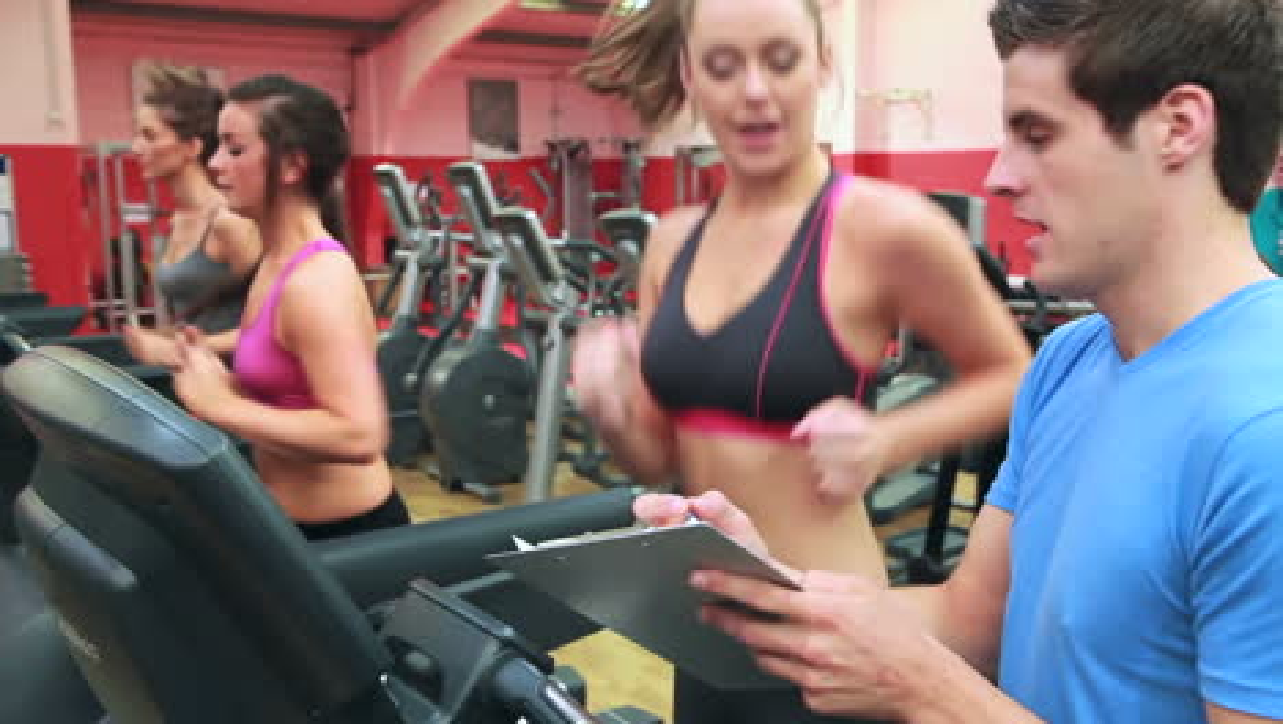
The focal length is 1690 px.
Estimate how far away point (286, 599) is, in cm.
141.2
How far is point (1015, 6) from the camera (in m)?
1.548
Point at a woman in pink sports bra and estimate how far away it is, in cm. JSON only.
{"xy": [297, 322], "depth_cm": 238.3}
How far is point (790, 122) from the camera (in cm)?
197.0
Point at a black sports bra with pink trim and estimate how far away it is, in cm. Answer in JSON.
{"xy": [755, 344], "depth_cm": 191.9}
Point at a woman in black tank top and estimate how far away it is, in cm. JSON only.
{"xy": [196, 218], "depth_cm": 342.6}
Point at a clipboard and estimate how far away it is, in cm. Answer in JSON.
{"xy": [651, 593], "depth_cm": 162.4}
